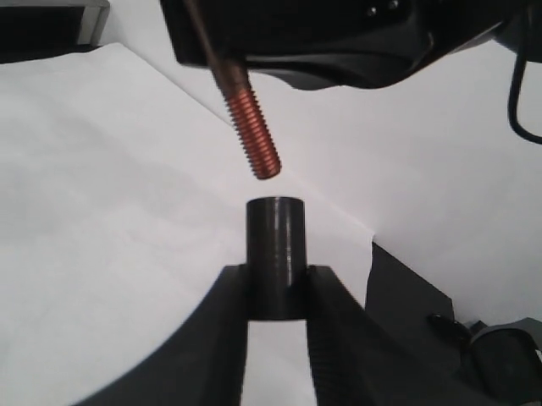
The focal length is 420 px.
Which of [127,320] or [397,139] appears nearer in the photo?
[127,320]

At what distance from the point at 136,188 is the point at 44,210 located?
4.41 inches

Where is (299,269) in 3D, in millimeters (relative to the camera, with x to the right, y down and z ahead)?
(8, 23, 115)

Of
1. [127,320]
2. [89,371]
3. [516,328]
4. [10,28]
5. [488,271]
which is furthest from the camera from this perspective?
[488,271]

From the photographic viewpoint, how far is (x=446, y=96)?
0.601m

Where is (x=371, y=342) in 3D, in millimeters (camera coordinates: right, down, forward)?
(18, 29, 77)

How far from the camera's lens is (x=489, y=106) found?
0.587m

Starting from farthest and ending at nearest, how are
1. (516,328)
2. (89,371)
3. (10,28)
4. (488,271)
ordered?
(488,271), (10,28), (516,328), (89,371)

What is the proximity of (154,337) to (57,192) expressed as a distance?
18.5 centimetres

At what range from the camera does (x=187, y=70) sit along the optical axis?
727mm

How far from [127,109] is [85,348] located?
0.371 metres

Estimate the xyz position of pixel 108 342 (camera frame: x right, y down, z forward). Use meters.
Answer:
(-0.137, 0.133, 0.356)

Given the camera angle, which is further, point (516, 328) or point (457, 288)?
point (457, 288)

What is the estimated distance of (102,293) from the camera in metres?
0.385

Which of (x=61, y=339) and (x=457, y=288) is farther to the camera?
(x=457, y=288)

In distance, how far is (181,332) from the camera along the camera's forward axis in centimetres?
8.2

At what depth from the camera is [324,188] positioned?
73.1cm

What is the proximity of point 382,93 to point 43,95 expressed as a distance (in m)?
0.467

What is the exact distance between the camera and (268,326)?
0.463 meters

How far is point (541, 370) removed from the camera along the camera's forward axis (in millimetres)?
388

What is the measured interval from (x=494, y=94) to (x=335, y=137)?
0.232m

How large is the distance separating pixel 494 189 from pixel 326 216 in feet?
0.837

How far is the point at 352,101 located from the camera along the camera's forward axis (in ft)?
2.142
